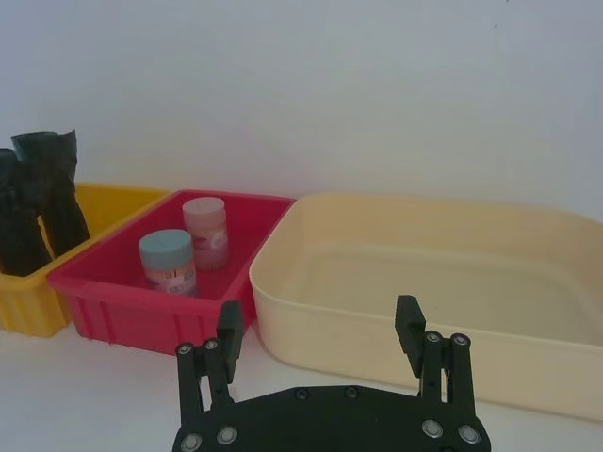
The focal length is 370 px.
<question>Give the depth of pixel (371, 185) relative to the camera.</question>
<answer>Looking through the camera, pixel (371, 185) is about 50.7 cm away.</answer>
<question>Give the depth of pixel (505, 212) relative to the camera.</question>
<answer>Looking through the camera, pixel (505, 212) is about 44.2 cm away.</answer>
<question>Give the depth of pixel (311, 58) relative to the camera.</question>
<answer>Looking through the camera, pixel (311, 58) is about 46.0 cm away.</answer>
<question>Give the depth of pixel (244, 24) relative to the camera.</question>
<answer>Looking through the camera, pixel (244, 24) is about 46.4 cm away.</answer>
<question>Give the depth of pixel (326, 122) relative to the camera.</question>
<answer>Looking through the camera, pixel (326, 122) is about 48.9 cm away.</answer>
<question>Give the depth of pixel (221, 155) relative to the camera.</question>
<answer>Looking through the camera, pixel (221, 155) is about 55.1 cm away.</answer>
